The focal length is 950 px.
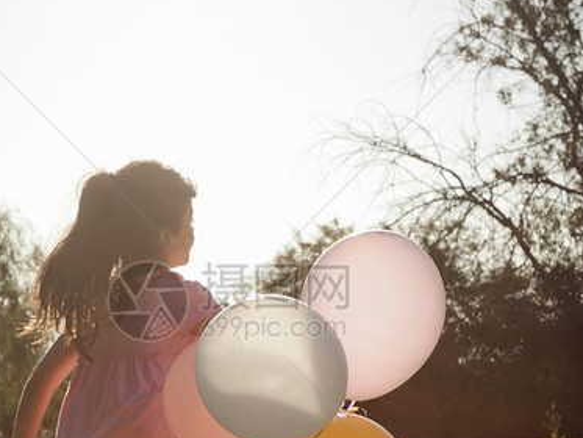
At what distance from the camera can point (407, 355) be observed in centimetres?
328

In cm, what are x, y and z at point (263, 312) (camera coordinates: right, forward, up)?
(-8, 268, -26)

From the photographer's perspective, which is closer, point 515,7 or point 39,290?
point 39,290

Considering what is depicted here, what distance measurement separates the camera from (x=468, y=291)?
19185mm

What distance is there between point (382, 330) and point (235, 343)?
75 centimetres

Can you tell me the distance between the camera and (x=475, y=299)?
19.2m

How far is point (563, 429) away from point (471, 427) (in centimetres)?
174

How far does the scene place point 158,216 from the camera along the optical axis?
298 centimetres

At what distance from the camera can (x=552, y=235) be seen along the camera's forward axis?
1941 cm

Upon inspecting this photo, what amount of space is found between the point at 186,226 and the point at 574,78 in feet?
61.0

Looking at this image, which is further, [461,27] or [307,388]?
[461,27]

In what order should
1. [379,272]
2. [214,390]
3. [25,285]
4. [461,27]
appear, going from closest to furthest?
[214,390]
[379,272]
[461,27]
[25,285]

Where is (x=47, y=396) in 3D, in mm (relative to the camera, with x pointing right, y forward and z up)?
(-769, 2912, -558)

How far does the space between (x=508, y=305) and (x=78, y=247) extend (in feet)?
55.8

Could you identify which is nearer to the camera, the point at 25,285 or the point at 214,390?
the point at 214,390

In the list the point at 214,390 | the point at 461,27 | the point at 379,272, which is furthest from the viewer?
the point at 461,27

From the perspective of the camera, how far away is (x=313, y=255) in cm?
2287

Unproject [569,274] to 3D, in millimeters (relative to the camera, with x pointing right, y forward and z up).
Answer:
(5509, 19236, -1132)

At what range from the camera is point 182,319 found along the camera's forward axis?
112 inches

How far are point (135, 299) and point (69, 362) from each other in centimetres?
30

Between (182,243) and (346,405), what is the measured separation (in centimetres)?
85

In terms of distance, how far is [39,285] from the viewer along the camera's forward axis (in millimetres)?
2951

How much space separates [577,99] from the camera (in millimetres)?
20187
